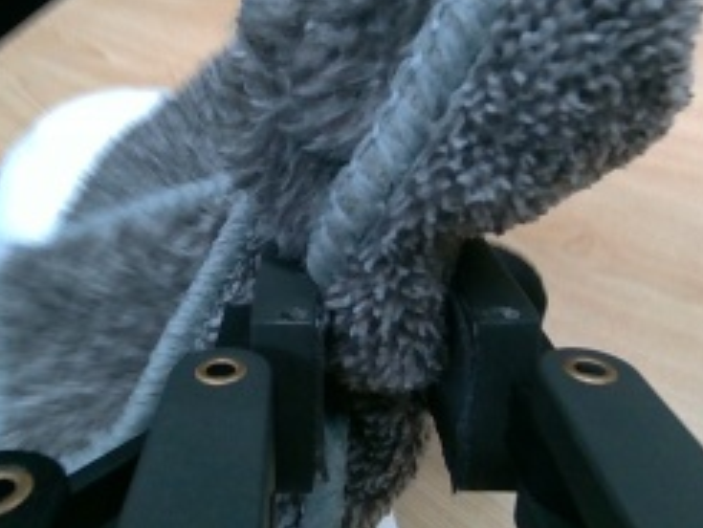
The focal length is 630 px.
[INFO] farther from lens, the point at <529, 233> or the point at <383, 365>: The point at <529, 233>.
[INFO] viewer distance to the point at <517, 294>: 3.2 in.
[INFO] distance camera to the point at <652, 368>: 9.9 in.
[INFO] estimated depth of the cloth seen at <428, 136>: 2.9 in.
